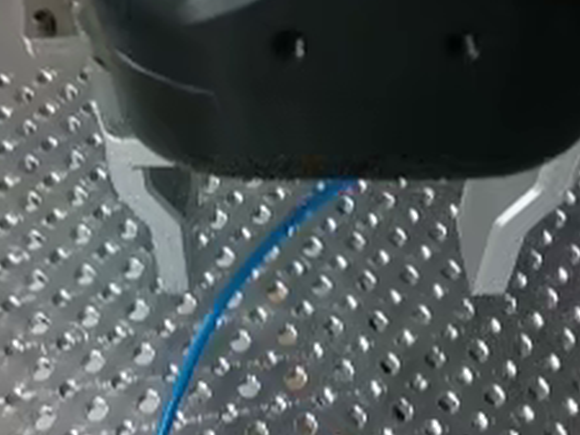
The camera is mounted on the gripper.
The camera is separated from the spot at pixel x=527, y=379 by 33.0 centimetres.
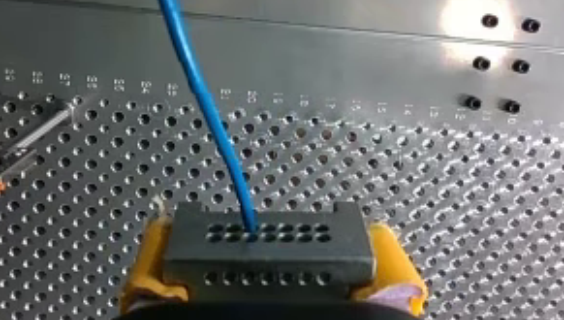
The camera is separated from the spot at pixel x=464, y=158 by 46.6 centimetres.
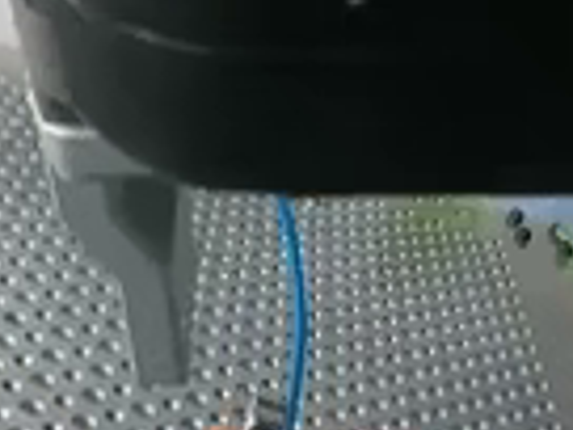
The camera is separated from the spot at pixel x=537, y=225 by 86.2 centimetres.
